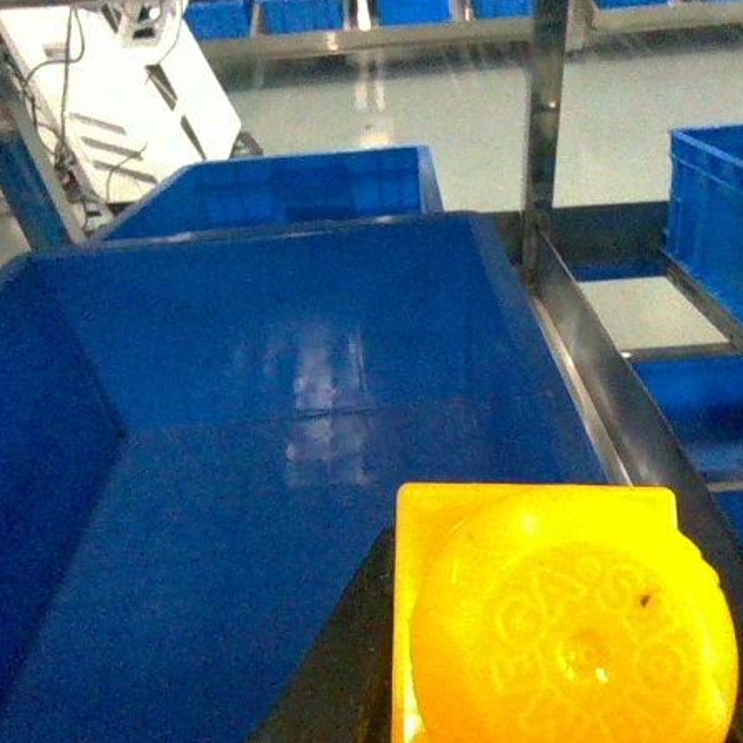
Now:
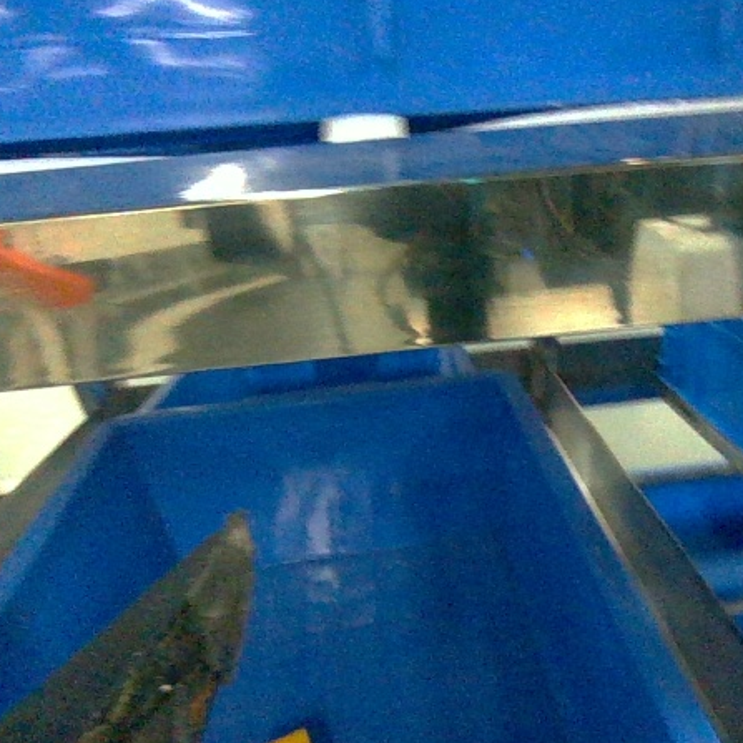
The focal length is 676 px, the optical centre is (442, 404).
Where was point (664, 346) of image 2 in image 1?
[669, 214]
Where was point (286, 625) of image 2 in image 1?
[231, 484]
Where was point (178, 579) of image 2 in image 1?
on the gripper
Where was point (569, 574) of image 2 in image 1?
[525, 425]
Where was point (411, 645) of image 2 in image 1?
[362, 508]
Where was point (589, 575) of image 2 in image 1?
[542, 421]
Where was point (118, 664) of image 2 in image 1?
on the gripper
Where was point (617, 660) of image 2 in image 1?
hidden
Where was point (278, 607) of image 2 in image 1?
[224, 465]
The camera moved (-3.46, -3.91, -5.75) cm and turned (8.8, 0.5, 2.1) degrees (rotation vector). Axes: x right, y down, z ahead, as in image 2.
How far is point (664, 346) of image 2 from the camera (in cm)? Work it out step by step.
Match in image 1: (669, 214)
Lens distortion: small
Corrected for the turn = (669, 214) rotated by (-8.8, -0.5, -2.1) degrees = (651, 315)
Parallax in y = 315 − 346 = -31 px
Pixels from centre = 315 − 404 = -89 px
Depth = (focal length × move down − pixels from centre × move ahead) / parallax = (676 × (-3.91) − (-89) × (-5.75)) / (-31) = (-2643.16 − 511.75) / (-31) = -3154.91 / (-31) = 101.8 cm
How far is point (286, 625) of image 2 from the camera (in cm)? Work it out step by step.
Match in image 1: (231, 484)
Lens distortion: small
Corrected for the turn = (231, 484) rotated by (-8.8, -0.5, -2.1) degrees = (223, 601)
Parallax in x = 223 − 286 = -63 px
Pixels from centre = 223 − 442 = -219 px
Depth = (focal length × move right − pixels from centre × move ahead) / parallax = (676 × (-3.46) − (-219) × (-5.75)) / (-63) = (-2338.96 − 1259.25) / (-63) = -3598.21 / (-63) = 57.1 cm
